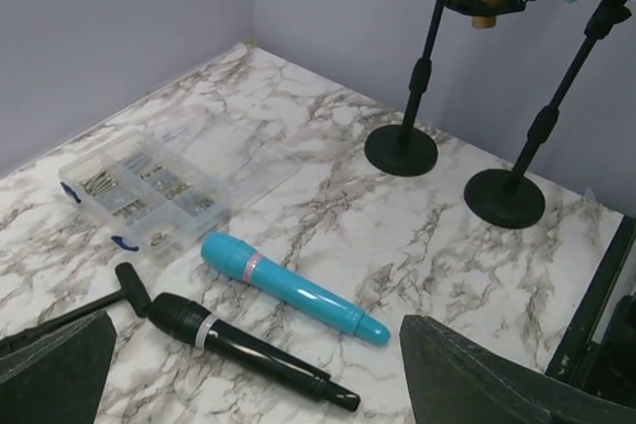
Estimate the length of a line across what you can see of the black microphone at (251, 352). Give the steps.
True span ≈ 23.5 cm
Opposite edges: (152, 303), (357, 406)
Span in the image = √((357 − 152)² + (406 − 303)²) = 229 px
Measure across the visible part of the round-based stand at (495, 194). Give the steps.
True span ≈ 10.5 cm
Opposite edges: (468, 183), (541, 214)
Span in the image = √((541 − 468)² + (214 − 183)²) = 79 px
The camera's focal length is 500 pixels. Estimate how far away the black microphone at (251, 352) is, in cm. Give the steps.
Depth = focal length × true span / span in the image = 500 × 23.5 / 229 = 51.3 cm
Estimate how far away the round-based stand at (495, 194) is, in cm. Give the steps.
Depth = focal length × true span / span in the image = 500 × 10.5 / 79 = 66.5 cm
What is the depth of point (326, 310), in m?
0.545
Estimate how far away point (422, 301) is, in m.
0.592
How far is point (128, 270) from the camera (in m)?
0.575
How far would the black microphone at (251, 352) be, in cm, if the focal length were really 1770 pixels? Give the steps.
Depth = focal length × true span / span in the image = 1770 × 23.5 / 229 = 181.6 cm
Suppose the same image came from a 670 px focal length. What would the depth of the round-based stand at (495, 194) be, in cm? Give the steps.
Depth = focal length × true span / span in the image = 670 × 10.5 / 79 = 89.1 cm
